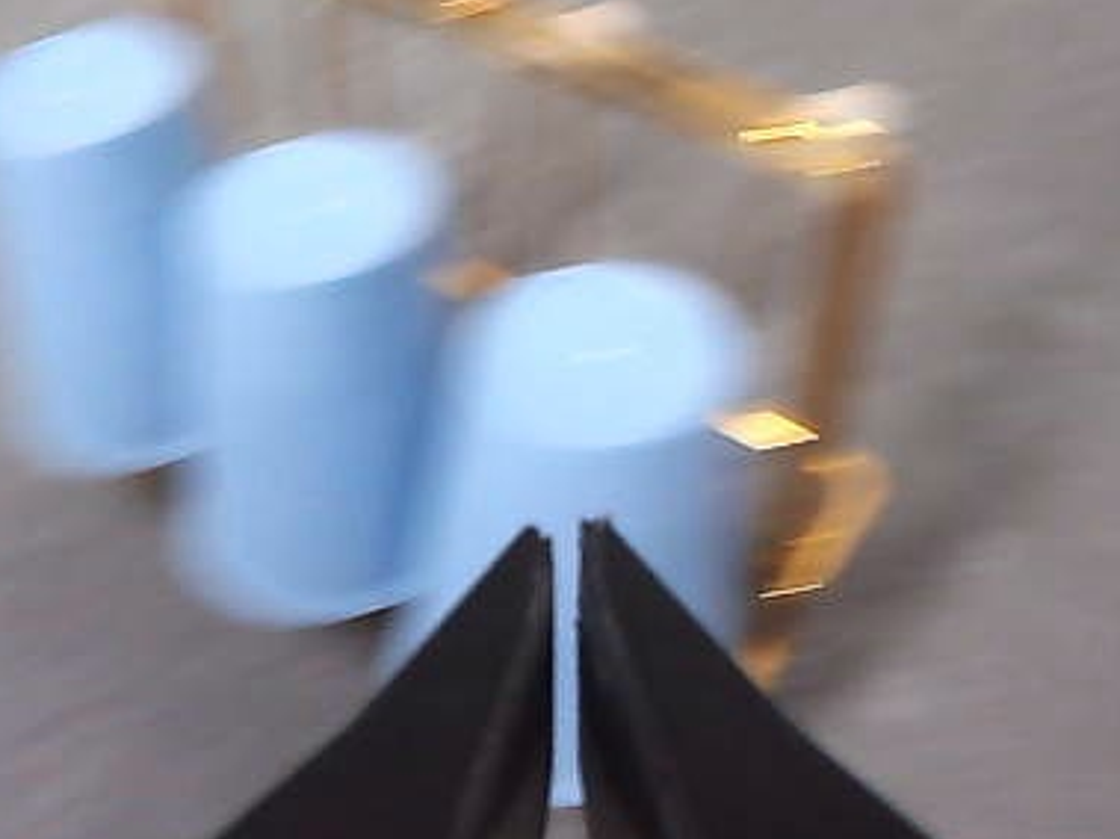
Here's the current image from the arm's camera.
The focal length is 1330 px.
> How long is the blue cup at column 314, row 237 in reality?
A) 0.125 metres
B) 0.232 metres
A)
> Along the viewing direction, how far away is the blue cup at column 314, row 237?
A) 0.111 metres
B) 0.067 metres
C) 0.185 metres
D) 0.307 metres
D)
> How far should the jaws open to grab the blue cup at column 314, row 237?
A) 0.013 metres
B) 0.036 metres
C) 0.022 metres
D) 0.061 metres
D)
